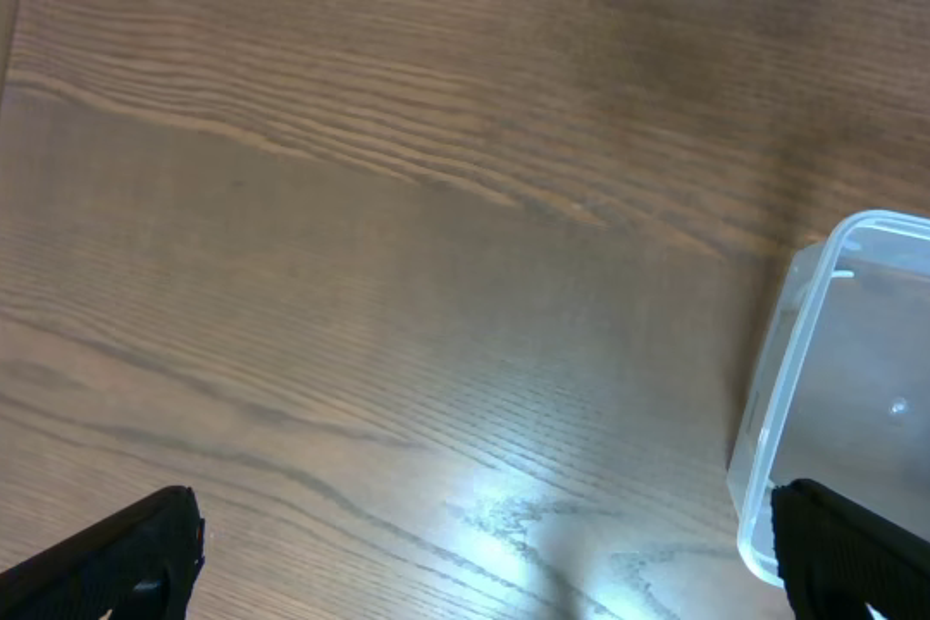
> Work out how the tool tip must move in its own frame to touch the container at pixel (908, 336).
The hand-frame displacement from the fingertips to the container at pixel (908, 336) is 250 millimetres right, 93 millimetres down and 231 millimetres forward.
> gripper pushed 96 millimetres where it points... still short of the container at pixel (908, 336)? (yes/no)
yes
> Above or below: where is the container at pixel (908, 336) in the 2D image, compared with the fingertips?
In the 2D image, the container at pixel (908, 336) is above the fingertips.
